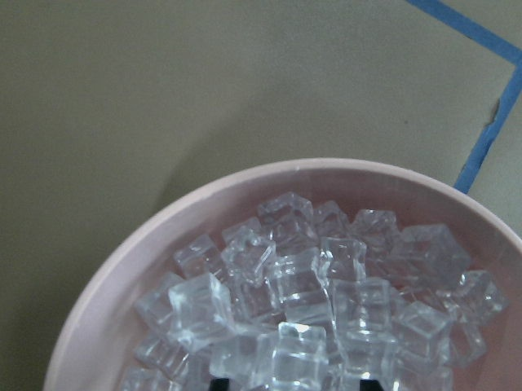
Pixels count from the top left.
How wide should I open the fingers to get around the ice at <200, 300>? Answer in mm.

Around 27 millimeters, I'd say.

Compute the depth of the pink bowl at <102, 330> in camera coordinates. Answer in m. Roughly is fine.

Around 0.16 meters.

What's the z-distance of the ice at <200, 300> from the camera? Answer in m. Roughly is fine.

Depth: 0.16 meters.

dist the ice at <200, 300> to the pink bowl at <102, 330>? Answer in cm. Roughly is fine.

About 4 centimeters.

